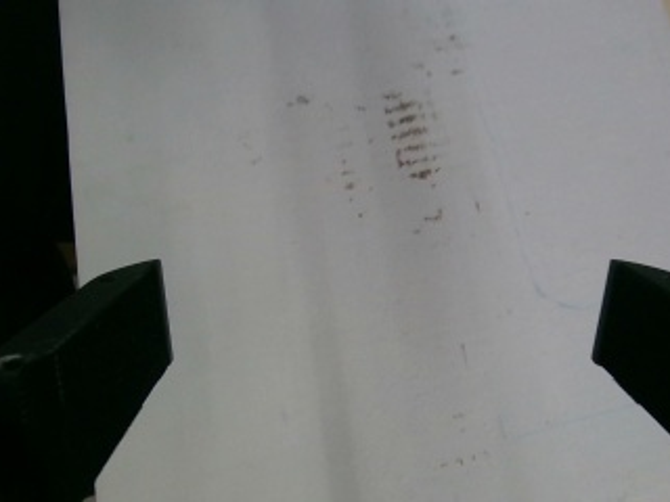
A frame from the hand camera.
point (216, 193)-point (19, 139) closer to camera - Point (216, 193)
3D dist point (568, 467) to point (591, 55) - 12.8 in
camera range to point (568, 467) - 11.6 in
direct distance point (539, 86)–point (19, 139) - 18.3 in
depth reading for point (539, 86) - 14.3 in
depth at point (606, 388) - 12.3 in
